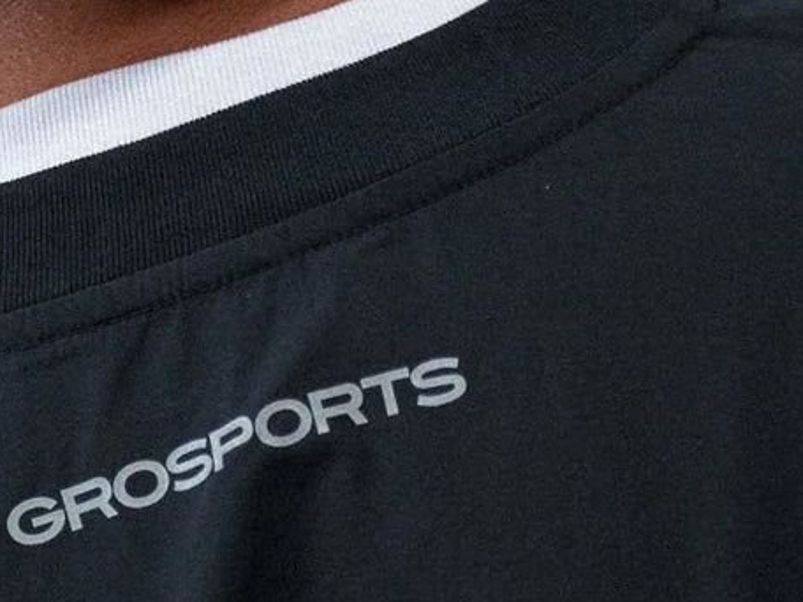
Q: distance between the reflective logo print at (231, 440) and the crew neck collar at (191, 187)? Best guess: 52 millimeters.
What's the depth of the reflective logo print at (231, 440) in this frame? 806 millimeters, roughly.
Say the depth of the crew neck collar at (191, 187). Estimated at 827 millimeters.
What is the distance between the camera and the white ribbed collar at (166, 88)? Looks like 844 millimeters.
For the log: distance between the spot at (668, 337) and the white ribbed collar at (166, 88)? Roughly 107 millimeters in a straight line.
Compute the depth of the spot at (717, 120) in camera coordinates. Approximately 837 millimeters.
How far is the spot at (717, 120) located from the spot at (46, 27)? Best guess: 131 millimeters.
